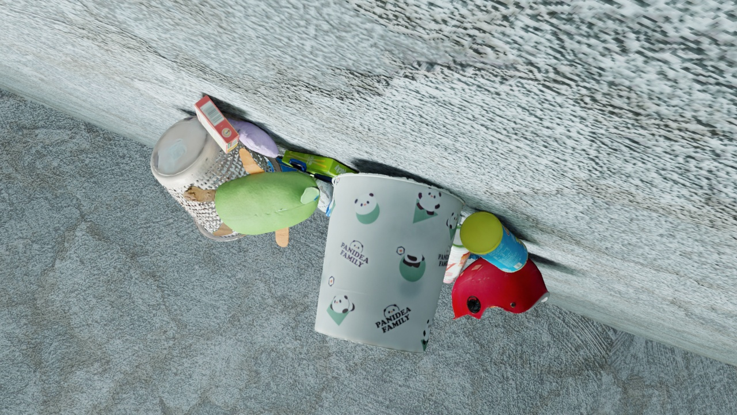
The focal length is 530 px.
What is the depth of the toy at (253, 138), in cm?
90.0
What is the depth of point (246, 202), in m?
0.926
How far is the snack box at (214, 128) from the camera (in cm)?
86.2
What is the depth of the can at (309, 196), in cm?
116.3
